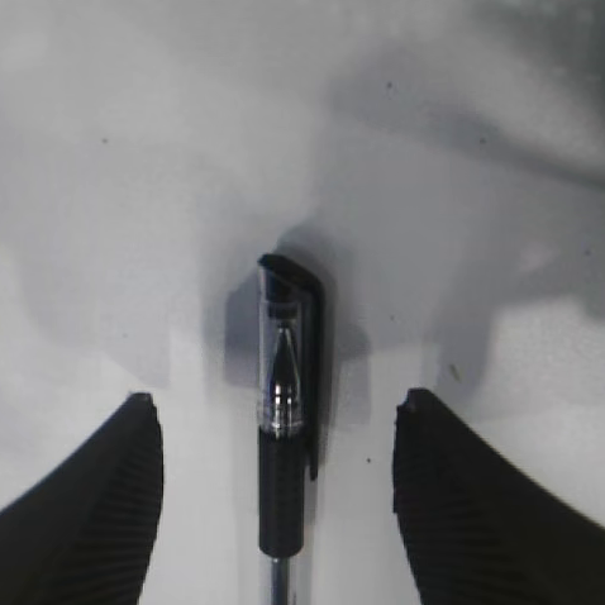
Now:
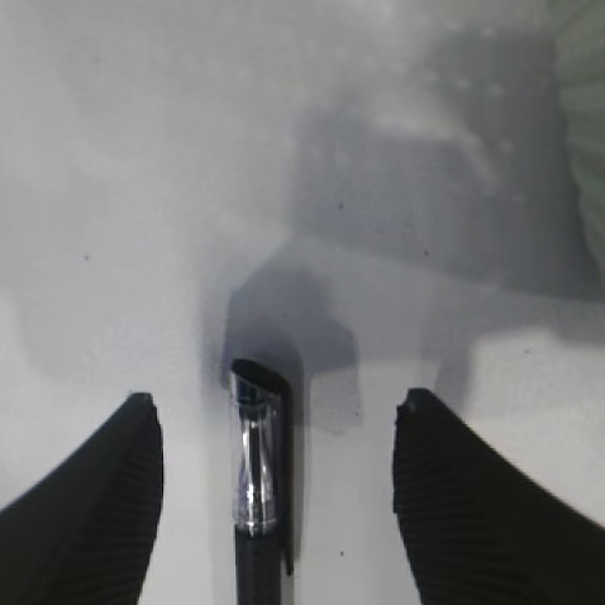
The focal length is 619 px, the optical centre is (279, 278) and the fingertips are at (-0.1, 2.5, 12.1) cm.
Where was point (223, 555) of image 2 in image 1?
[245, 456]
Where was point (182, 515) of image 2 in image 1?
[201, 423]
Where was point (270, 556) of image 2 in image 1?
[294, 459]
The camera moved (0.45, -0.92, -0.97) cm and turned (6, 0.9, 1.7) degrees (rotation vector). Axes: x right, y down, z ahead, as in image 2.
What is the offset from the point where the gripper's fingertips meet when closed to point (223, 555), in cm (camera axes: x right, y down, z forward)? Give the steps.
In image 1: (245, 456)
Lens distortion: small, but there's too little parallax to triangulate reliably
Estimated depth ≈ 14.9 cm
Right of the camera = (x - centre x) * depth / focal length = (223 - 279) * 14.9 / 619 = -1.3 cm
Down from the camera = (y - centre y) * depth / focal length = (555 - 278) * 14.9 / 619 = 6.7 cm
Offset = (right, down, depth) - fingertips = (-1.3, 6.7, 14.9) - (-0.1, 2.5, 12.1) = (-1.2, 4.2, 2.8) cm
Is that point where the fingertips would close? no
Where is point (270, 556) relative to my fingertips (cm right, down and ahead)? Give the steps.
In image 1: (294, 459)
Lens distortion: small, but there's too little parallax to triangulate reliably
Estimated depth ≈ 13.8 cm
Right of the camera = (x - centre x) * depth / focal length = (270 - 279) * 13.8 / 619 = -0.2 cm
Down from the camera = (y - centre y) * depth / focal length = (556 - 278) * 13.8 / 619 = 6.2 cm
Offset = (right, down, depth) - fingertips = (-0.2, 6.2, 13.8) - (-0.1, 2.5, 12.1) = (-0.1, 3.7, 1.7) cm
Is that point where the fingertips would close? no
